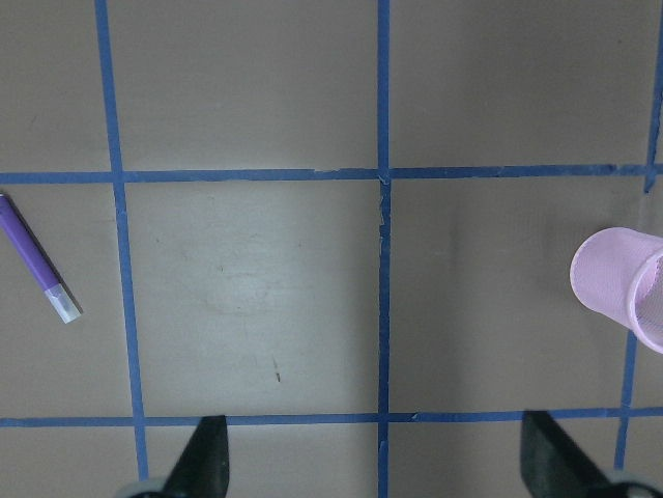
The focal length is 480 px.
Let me know whether the surface at x=342, y=129 is farther from the camera than 20 inches. Yes or no?
Answer: No
8 inches: is the surface at x=466, y=172 farther than that from the camera? Yes or no?
Answer: Yes
How far is the surface at x=22, y=408 from where the picture was taken (inches)? Just the number.
Answer: 18.6
Tell me the distance between the camera and the surface at x=635, y=133. I need it in inches. Just the number.
Answer: 16.9
How far off is the surface at x=472, y=18 from the surface at x=22, y=408 (inches)? Just the number.
Answer: 22.0
Estimate the distance from the camera to the surface at x=191, y=385. I need it in inches. Just the number.
Answer: 18.5
What's the distance from my viewpoint to the surface at x=472, y=18 (inches)? Just the number.
Answer: 16.2
